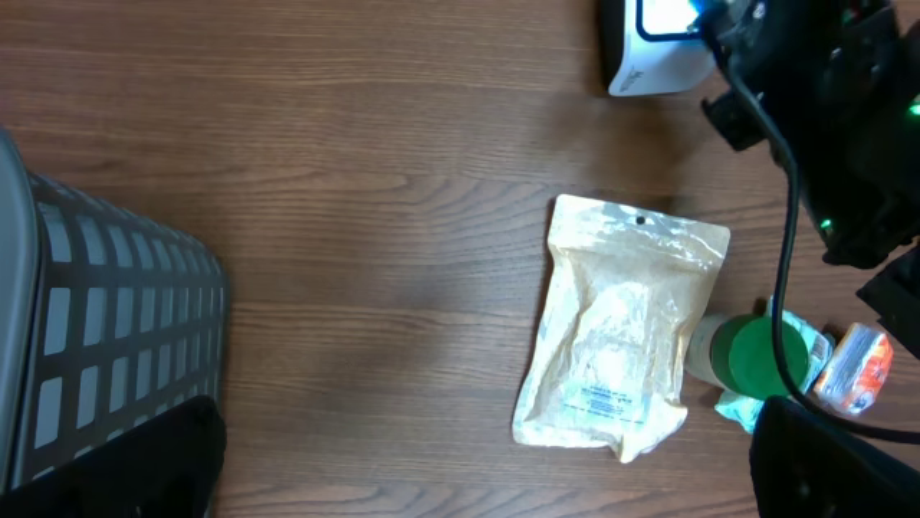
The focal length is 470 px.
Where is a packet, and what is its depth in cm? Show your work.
Location: (637, 258)
Edges: (597, 446), (644, 211)
Apparent span = √((644 − 597)² + (446 − 211)²) = 240 px
Physical span ≈ 21.7 cm
Distance = focal length × physical span ÷ apparent span = 470 × 21.7 ÷ 240 = 42.5 cm
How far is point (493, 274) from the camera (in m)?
0.433
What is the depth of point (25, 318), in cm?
14.6
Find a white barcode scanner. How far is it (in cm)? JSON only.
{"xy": [656, 56], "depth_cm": 39.1}
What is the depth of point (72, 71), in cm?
41.6
